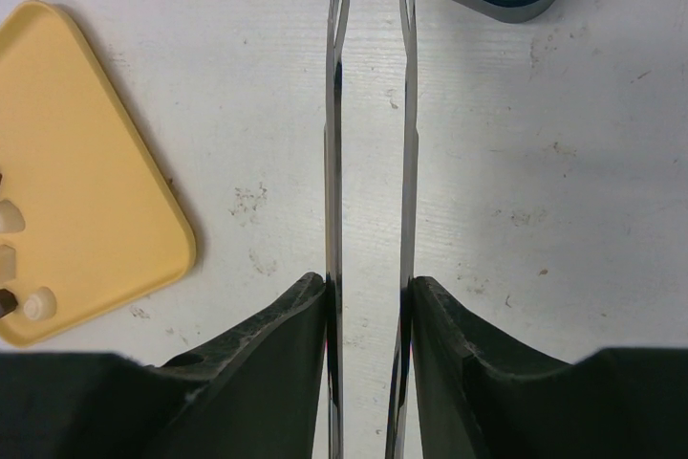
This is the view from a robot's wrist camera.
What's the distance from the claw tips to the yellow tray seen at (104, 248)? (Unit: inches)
12.2 inches

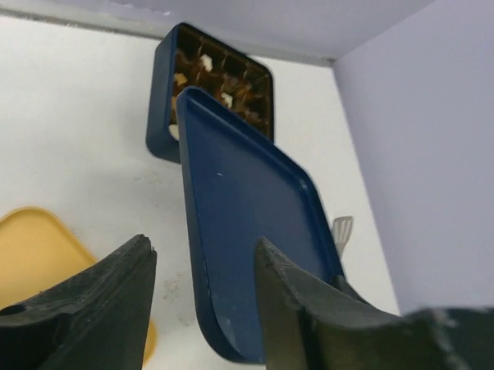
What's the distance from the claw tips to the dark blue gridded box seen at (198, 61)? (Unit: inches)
16.4 inches

